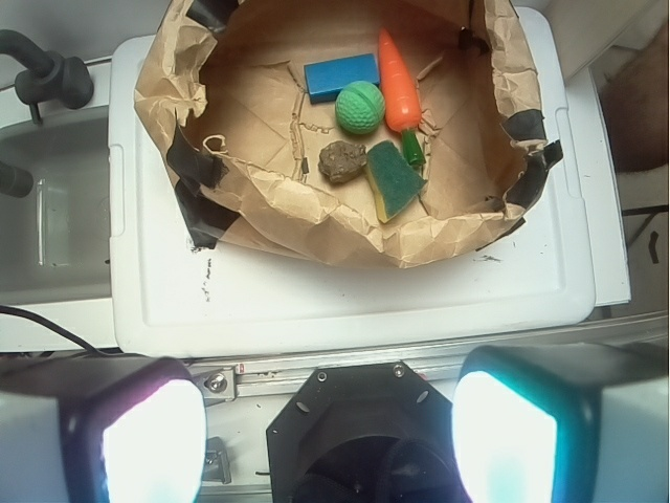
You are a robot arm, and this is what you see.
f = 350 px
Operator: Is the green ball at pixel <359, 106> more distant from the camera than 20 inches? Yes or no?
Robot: No
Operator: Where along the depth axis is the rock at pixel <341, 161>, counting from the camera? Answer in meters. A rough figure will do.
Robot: 0.27 meters
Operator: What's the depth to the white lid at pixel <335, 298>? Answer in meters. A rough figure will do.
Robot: 0.27 meters
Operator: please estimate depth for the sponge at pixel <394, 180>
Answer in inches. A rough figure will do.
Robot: 10 inches
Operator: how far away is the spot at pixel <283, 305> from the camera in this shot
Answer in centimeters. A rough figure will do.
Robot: 27 centimeters
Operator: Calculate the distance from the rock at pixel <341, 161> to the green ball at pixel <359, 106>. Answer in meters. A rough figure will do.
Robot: 0.05 meters
